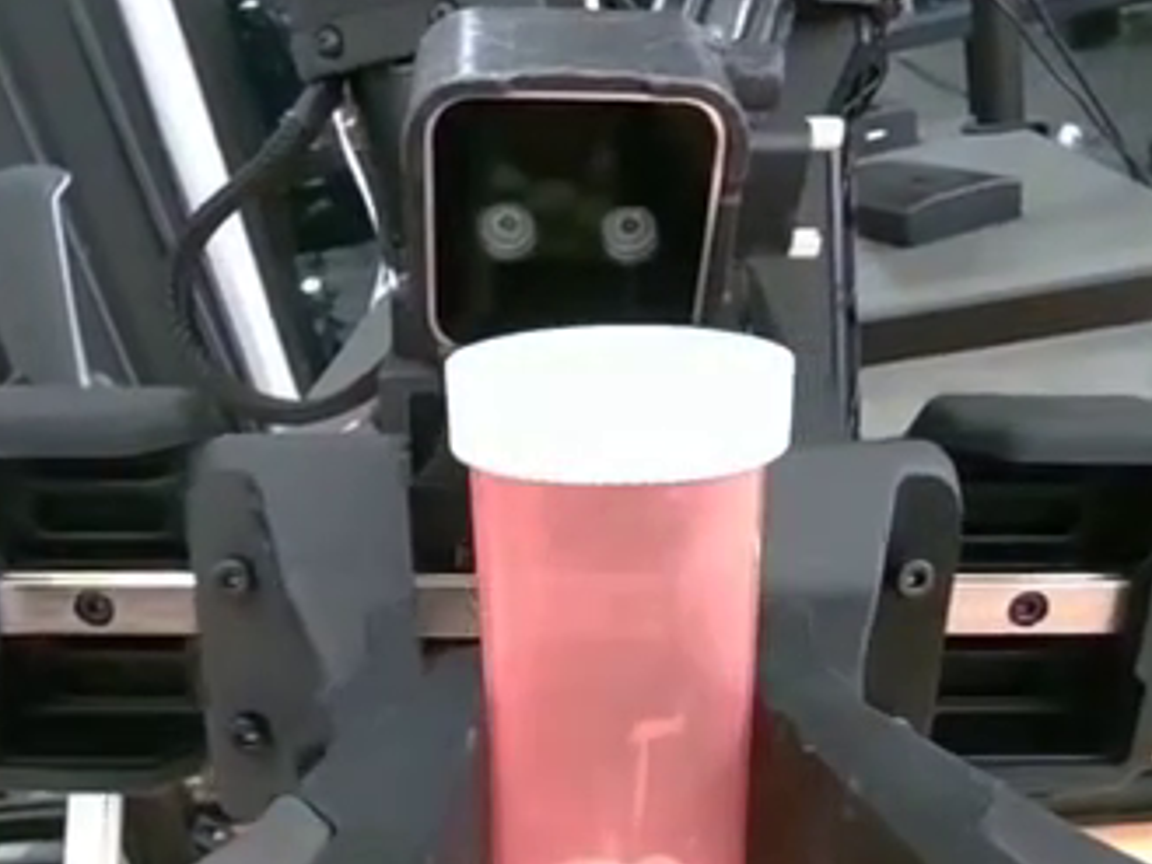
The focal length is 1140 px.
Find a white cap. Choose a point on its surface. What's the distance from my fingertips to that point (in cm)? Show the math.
Where the fingertips would meet: at (627, 692), depth ~ 10.9 cm
White cap: at (600, 407), depth ~ 8.7 cm
Ahead = object depth - fingertip depth = 8.7 - 10.9 = -2.2 cm
Right of the fingertips ~ -0.4 cm
Down from the fingertips ~ -2.6 cm
Distance = sqrt(ahead**2 + right**2 + down**2) = sqrt((-2.2)**2 + (-0.4)**2 + (-2.6)**2) = 3.4 cm
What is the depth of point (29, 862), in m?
0.644
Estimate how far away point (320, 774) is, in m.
0.078
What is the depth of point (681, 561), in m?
0.088
